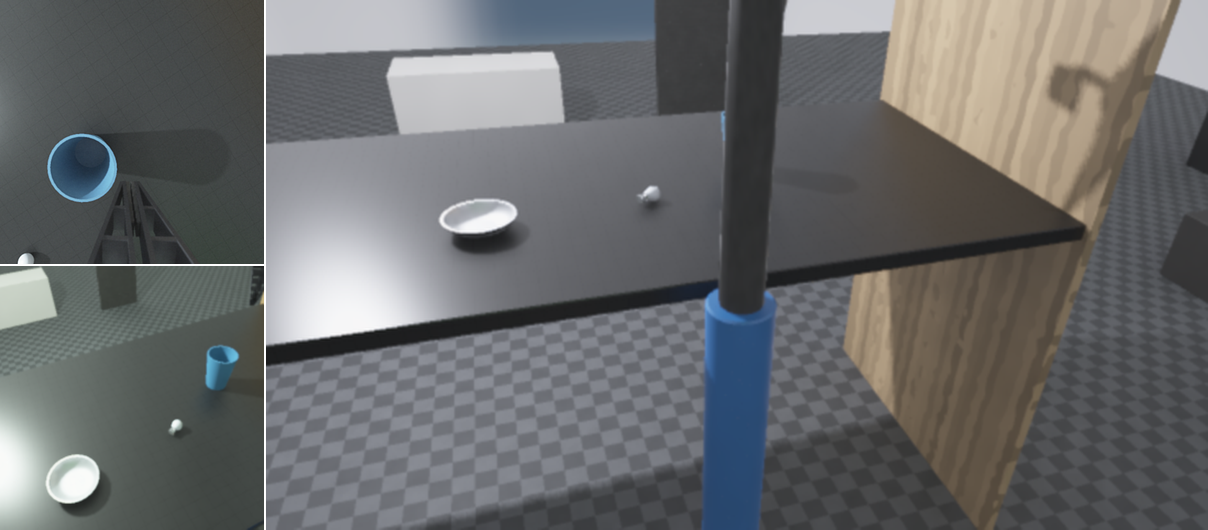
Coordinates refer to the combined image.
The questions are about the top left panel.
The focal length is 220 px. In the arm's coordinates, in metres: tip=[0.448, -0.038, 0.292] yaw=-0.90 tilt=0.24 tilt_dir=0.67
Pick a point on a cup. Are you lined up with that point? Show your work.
Cup: at (82, 168)
Spot straight below the gripper: (117, 137)
Offset right in the picture ≈ -0.055 m
Offset up in the picture ≈ -0.047 m
Picture right, in the arm's axes = (cos(yaw), sin(yaw)) = (cos(-0.90), sin(-0.90)) = (0.622, -0.783)
Picture up, in the arm's axes = (-sin(yaw), cos(yaw)) = (0.783, 0.622)
Move = offset right × picture right + offset up × picture up = -0.055 × (0.622, -0.783) + (-0.047) × (0.783, 0.622) = (-0.071, 0.014) m
Target = tip + move = (0.448, -0.038) + (-0.071, 0.014) = (0.377, -0.024) m
Length of the move = √((-0.071)² + 0.014²) = 0.072 m
Lined up (within 0.02 m)? 0.072 ≥ 0.02, so no
